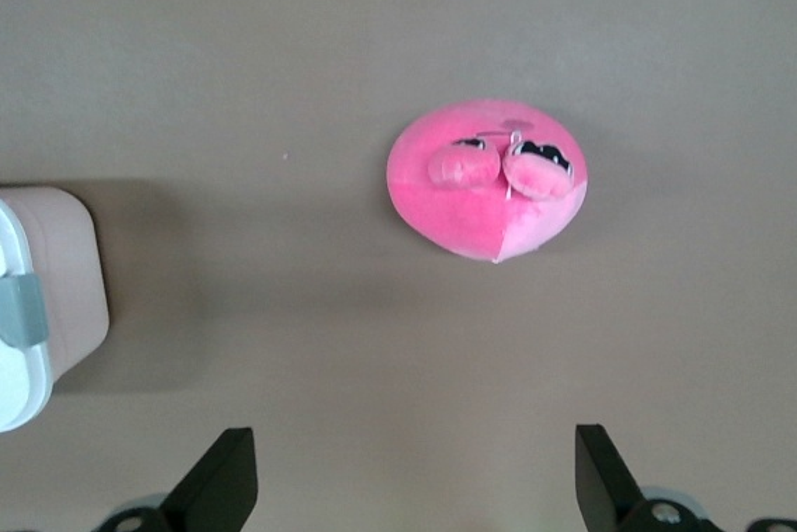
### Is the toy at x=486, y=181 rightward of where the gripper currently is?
Yes.

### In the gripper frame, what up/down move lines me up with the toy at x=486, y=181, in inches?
3 in up.

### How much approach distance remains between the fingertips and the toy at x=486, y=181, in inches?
Roughly 10 in.

